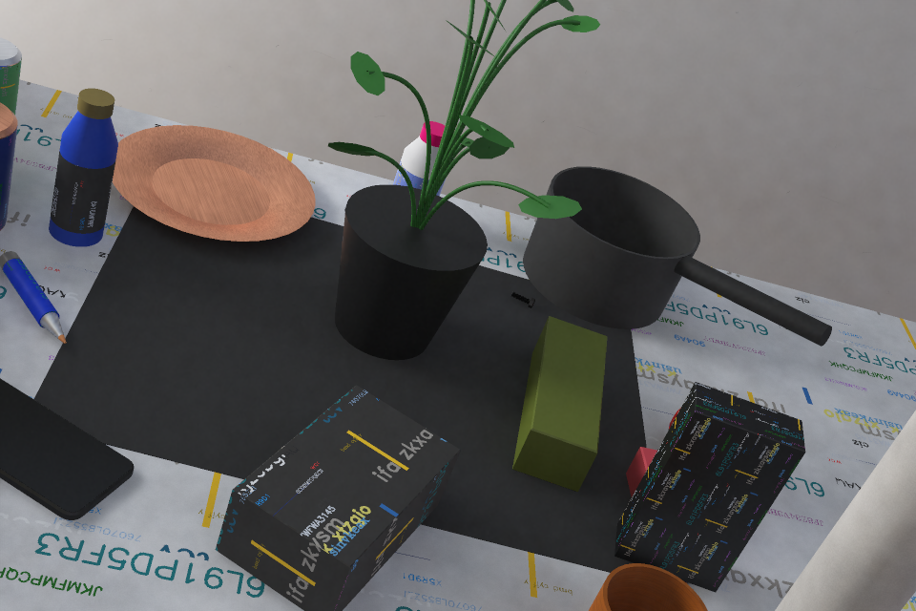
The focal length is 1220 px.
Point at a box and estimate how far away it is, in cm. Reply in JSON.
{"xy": [336, 501], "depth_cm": 86.6}
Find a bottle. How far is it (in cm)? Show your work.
Position in the image: (85, 172)
Edge pixels: (75, 245), (97, 89)
Size in the image = sqrt((97 - 75)^2 + (245 - 89)^2) = 158 px
Actual size: about 14.7 cm
Depth = focal length * actual size / size in the image = 1220 * 14.7 / 158 = 113.5 cm
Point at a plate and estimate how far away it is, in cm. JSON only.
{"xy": [213, 183], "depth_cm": 125.9}
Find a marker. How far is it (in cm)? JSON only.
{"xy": [31, 294], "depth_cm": 101.6}
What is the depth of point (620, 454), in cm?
111.5
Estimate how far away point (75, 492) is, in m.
0.88
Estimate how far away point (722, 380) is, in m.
1.27
